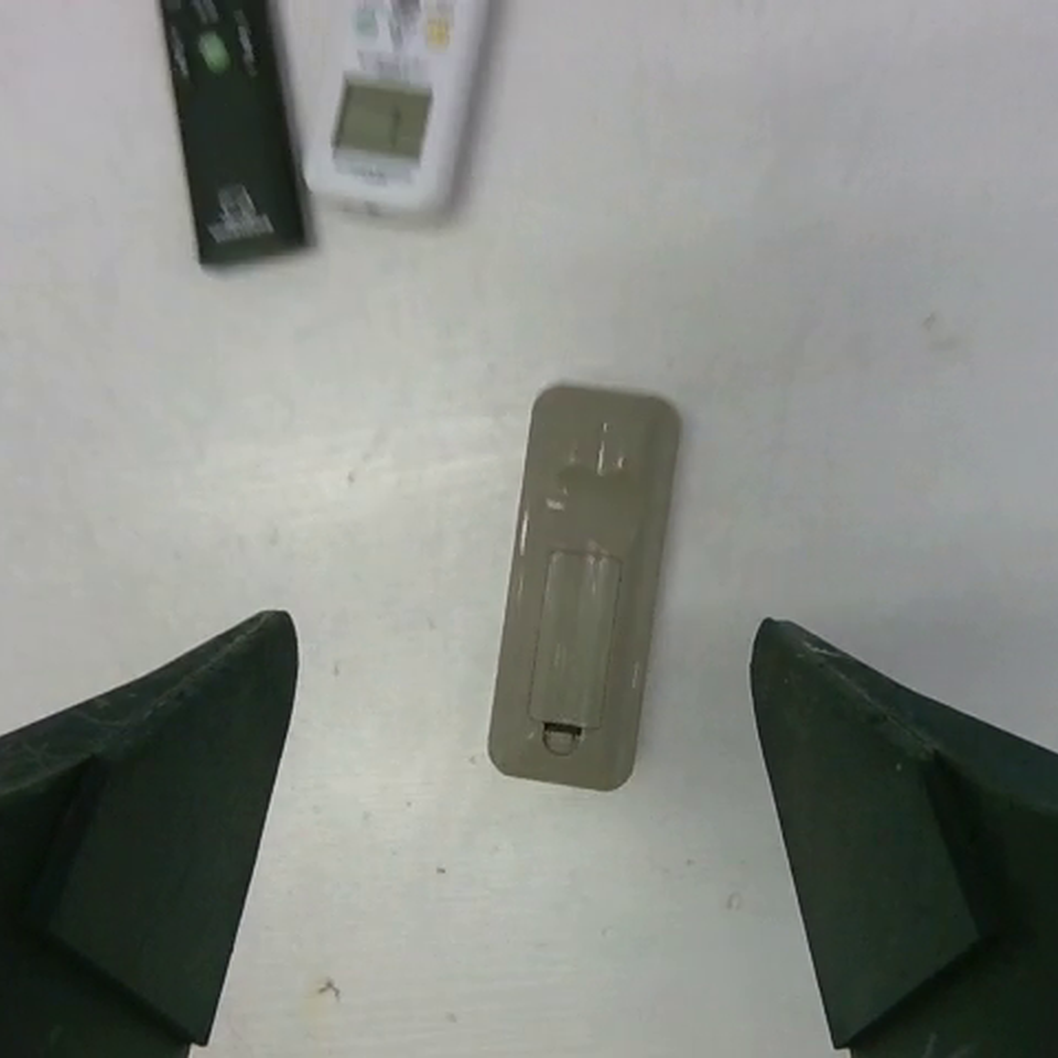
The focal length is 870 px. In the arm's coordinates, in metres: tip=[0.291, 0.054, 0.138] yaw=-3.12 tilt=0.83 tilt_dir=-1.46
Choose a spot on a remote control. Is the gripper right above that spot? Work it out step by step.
Remote control: at (389, 142)
Going straight down, the gripper lands at: (568, 567)
Error right in the image ≈ -0.059 m
Error up in the image ≈ 0.139 m
Image right, in the arm's axes = (cos(yaw), sin(yaw)) = (cos(-3.12), sin(-3.12)) = (-1.000, -0.022)
Image up, in the arm's axes = (-sin(yaw), cos(yaw)) = (0.022, -1.000)
Move = error right · image right + error up · image up = -0.059 · (-1.000, -0.022) + 0.139 · (0.022, -1.000) = (0.062, -0.138) m
Goal = tip + move = (0.291, 0.054) + (0.062, -0.138) = (0.353, -0.084) m
Length of the move = √(0.062² + (-0.138)²) = 0.151 m
Lined up (within 0.02 m)? 0.151 ≥ 0.02, so no
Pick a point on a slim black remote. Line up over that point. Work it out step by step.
Slim black remote: at (236, 133)
Going straight down, the gripper lands at: (568, 567)
Error right in the image ≈ -0.114 m
Error up in the image ≈ 0.147 m
Image right, in the arm's axes = (cos(yaw), sin(yaw)) = (cos(-3.12), sin(-3.12)) = (-1.000, -0.022)
Image up, in the arm's axes = (-sin(yaw), cos(yaw)) = (0.022, -1.000)
Move = error right · image right + error up · image up = -0.114 · (-1.000, -0.022) + 0.147 · (0.022, -1.000) = (0.117, -0.144) m
Goal = tip + move = (0.291, 0.054) + (0.117, -0.144) = (0.408, -0.090) m
Length of the move = √(0.117² + (-0.144)²) = 0.186 m
Already lined up (within 0.02 m)? 0.186 ≥ 0.02, so no
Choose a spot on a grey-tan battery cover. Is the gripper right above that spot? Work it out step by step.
Grey-tan battery cover: at (602, 446)
Going straight down, the gripper lands at: (568, 567)
Error right in the image ≈ 0.011 m
Error up in the image ≈ 0.040 m
Image right, in the arm's axes = (cos(yaw), sin(yaw)) = (cos(-3.12), sin(-3.12)) = (-1.000, -0.022)
Image up, in the arm's axes = (-sin(yaw), cos(yaw)) = (0.022, -1.000)
Move = error right · image right + error up · image up = 0.011 · (-1.000, -0.022) + 0.040 · (0.022, -1.000) = (-0.010, -0.040) m
Goal = tip + move = (0.291, 0.054) + (-0.010, -0.040) = (0.281, 0.014) m
Length of the move = √((-0.010)² + (-0.040)²) = 0.041 m
Lined up (within 0.02 m)? 0.041 ≥ 0.02, so no
